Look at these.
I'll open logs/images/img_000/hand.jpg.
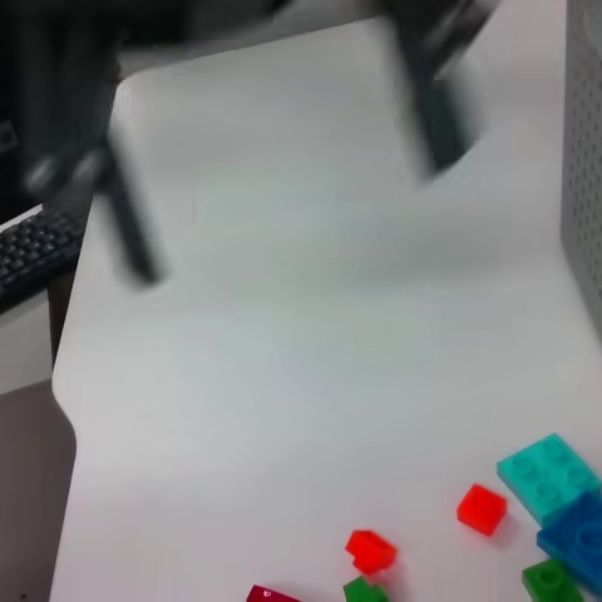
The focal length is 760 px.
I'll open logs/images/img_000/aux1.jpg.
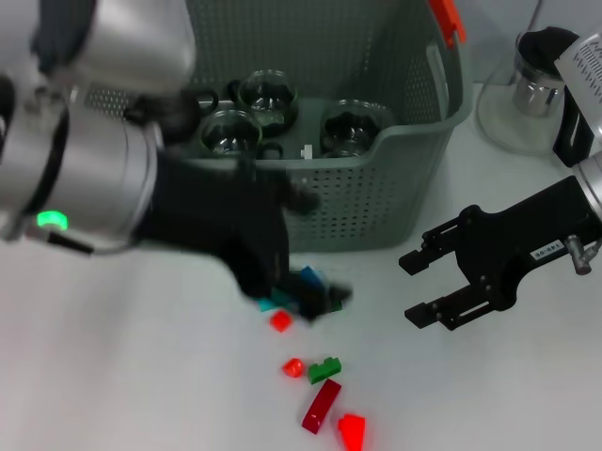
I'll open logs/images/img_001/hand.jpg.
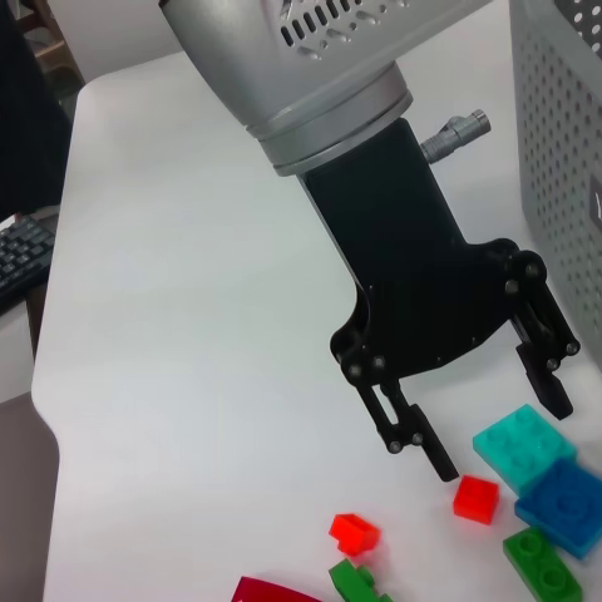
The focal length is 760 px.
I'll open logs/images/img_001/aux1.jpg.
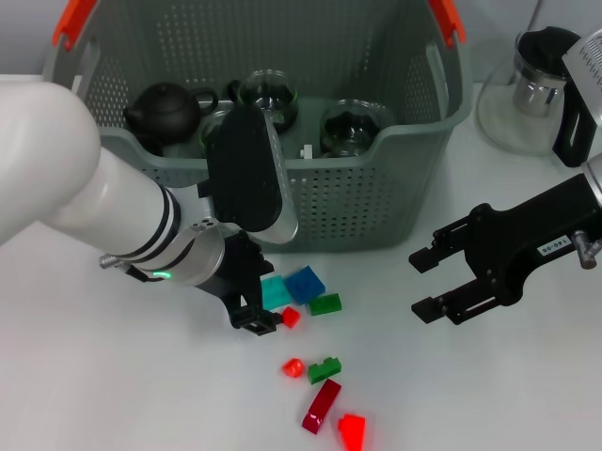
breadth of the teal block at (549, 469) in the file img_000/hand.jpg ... 32 mm
